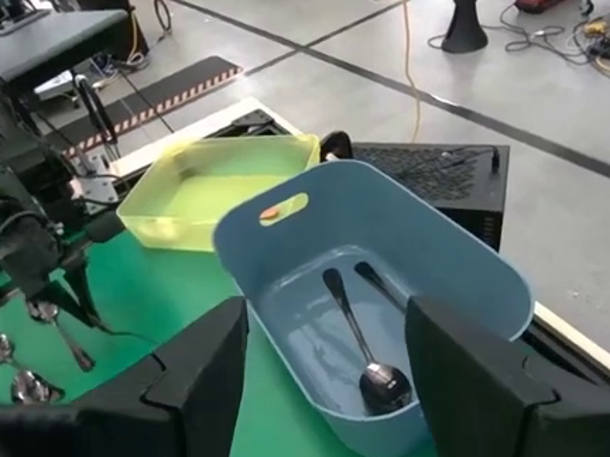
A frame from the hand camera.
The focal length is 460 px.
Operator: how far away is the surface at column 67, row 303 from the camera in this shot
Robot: ~492mm
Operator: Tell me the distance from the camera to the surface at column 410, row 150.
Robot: ~1146mm
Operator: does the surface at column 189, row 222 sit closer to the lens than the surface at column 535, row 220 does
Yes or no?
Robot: Yes
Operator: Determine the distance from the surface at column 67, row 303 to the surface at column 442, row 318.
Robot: ~499mm
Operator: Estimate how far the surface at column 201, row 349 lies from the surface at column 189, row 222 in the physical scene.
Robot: ~533mm
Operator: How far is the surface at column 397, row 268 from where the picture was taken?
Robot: ~525mm
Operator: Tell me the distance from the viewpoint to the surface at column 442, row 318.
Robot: ~92mm
